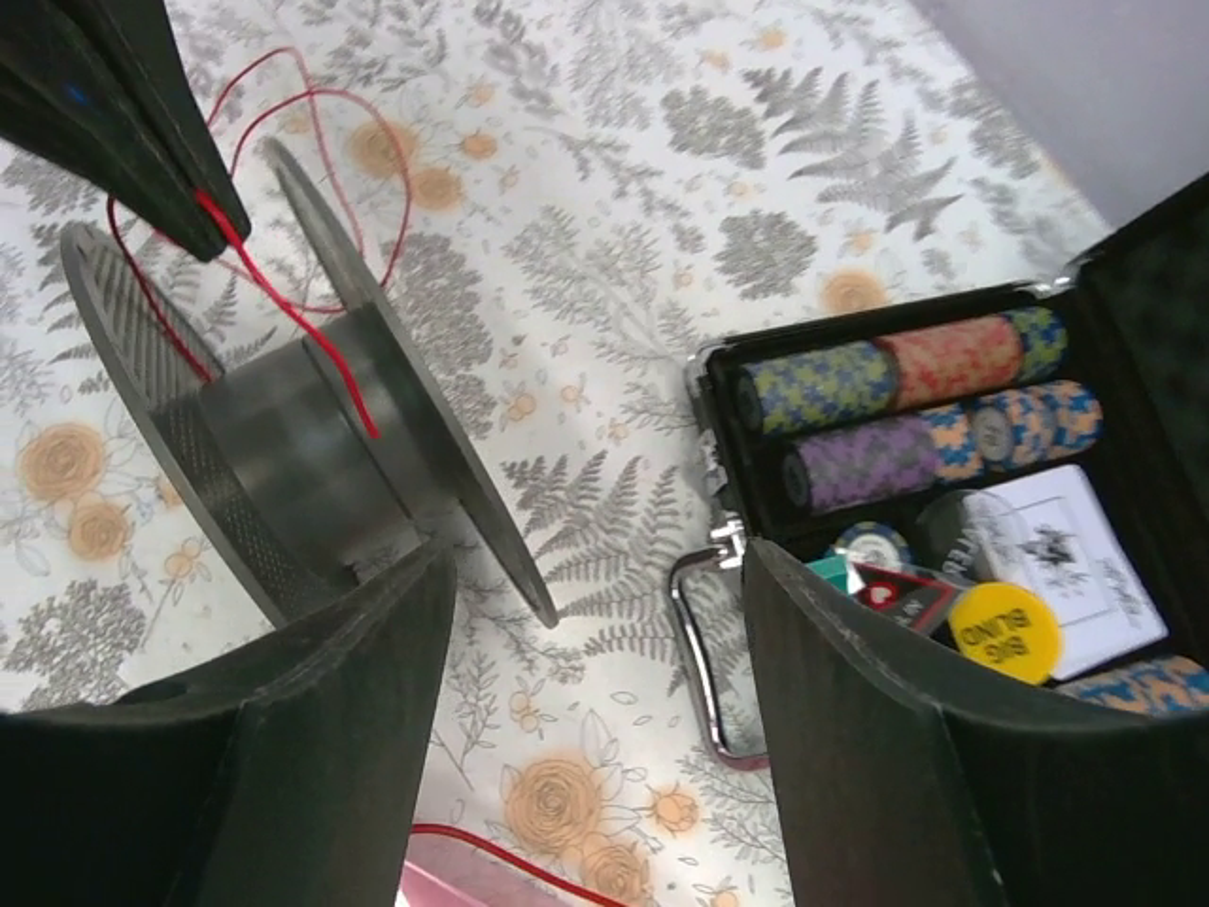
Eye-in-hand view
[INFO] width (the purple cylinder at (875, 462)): 3.5 cm
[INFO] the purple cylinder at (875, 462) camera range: 35.1 cm
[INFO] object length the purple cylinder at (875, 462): 7.1 cm
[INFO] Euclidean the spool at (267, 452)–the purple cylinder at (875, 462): 26.2 cm
